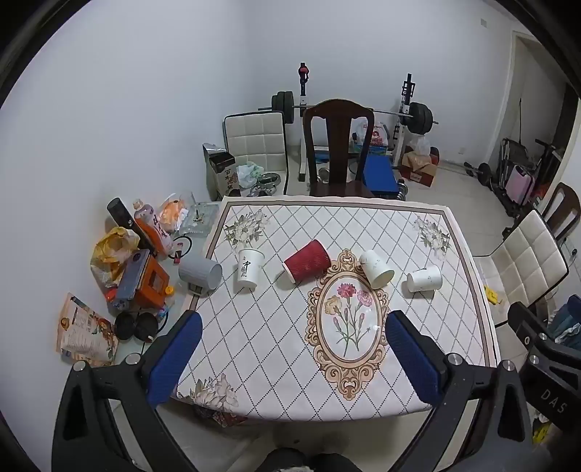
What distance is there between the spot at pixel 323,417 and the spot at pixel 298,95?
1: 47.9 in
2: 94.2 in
2
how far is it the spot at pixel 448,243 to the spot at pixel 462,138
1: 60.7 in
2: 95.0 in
2
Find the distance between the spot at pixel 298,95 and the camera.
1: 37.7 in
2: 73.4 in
2
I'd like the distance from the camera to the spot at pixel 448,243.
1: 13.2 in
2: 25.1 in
2
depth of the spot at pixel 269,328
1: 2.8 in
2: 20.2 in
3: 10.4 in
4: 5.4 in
2
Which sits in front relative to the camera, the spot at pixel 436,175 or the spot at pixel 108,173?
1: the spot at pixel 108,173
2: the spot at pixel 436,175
1
